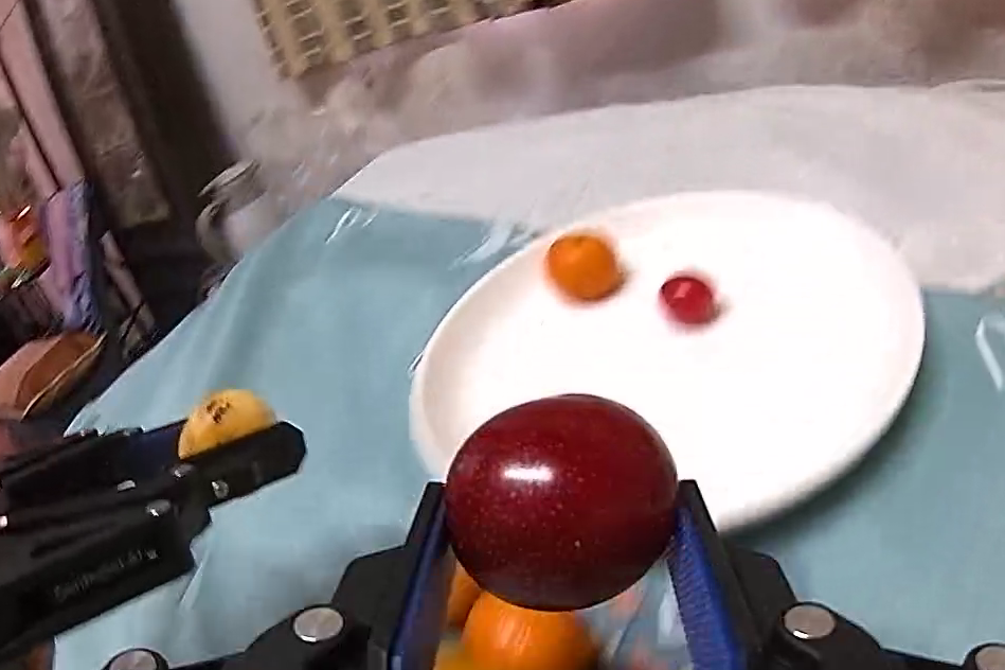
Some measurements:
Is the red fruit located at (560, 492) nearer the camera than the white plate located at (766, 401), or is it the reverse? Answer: The red fruit, it seems.
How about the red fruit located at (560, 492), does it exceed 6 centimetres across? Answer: no
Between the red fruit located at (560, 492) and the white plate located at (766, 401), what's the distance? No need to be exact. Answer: About 21 centimetres apart.
